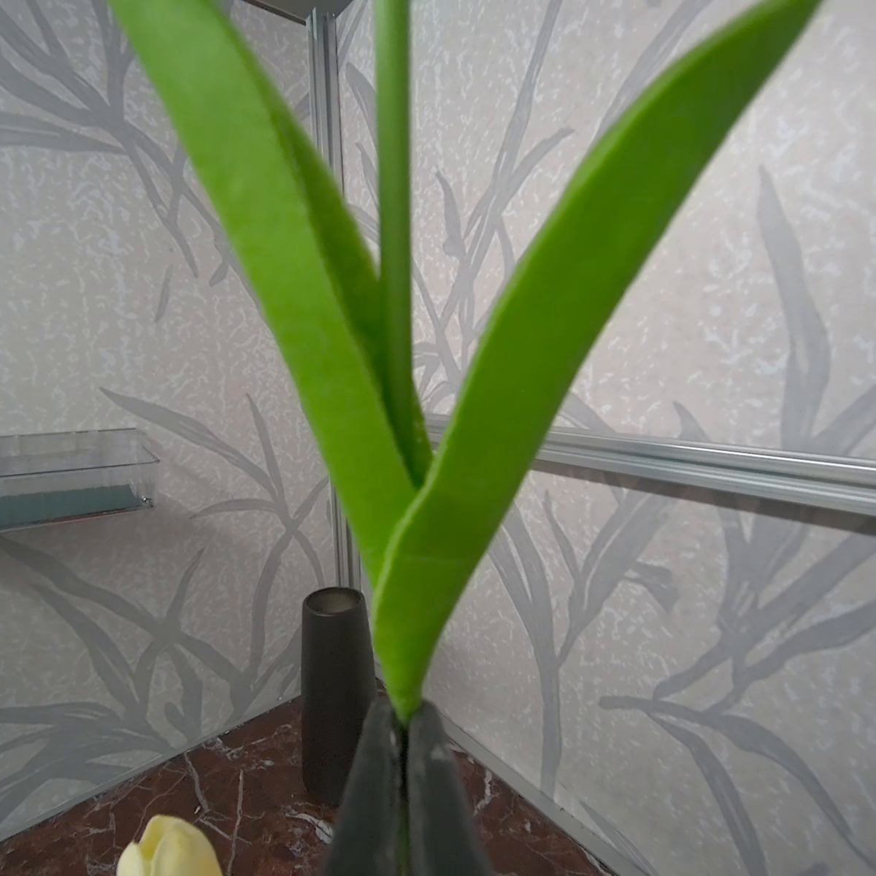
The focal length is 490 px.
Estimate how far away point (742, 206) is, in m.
0.374
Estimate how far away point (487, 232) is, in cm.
56.3
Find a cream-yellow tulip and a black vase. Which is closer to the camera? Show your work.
Cream-yellow tulip: pixel (174, 850), depth ≈ 15.2 cm
Black vase: pixel (339, 664), depth ≈ 53.6 cm
Comparison: 15.2 < 53.6
Closer to the camera: cream-yellow tulip
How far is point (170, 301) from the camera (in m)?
0.660
